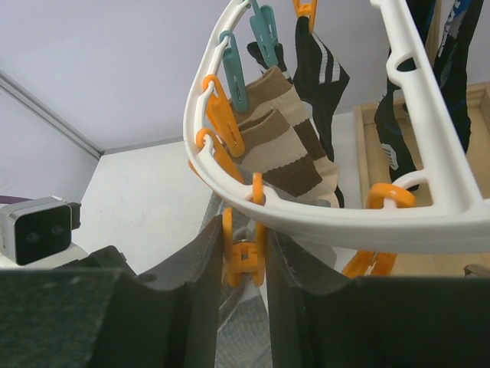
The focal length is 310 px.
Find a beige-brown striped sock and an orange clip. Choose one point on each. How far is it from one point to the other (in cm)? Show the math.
Beige-brown striped sock: at (271, 92), depth ~ 24.5 cm
Orange clip: at (220, 115), depth ~ 20.4 cm
Gap in the image plane ~ 4.6 cm
Depth gap = 24.5 - 20.4 = 4.1 cm
Distance = sqrt(gap in the image plane**2 + depth gap**2) = sqrt(4.6**2 + 4.1**2) = 6.2 cm
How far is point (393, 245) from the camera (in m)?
0.111
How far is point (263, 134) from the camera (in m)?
0.235
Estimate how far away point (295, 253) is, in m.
0.101
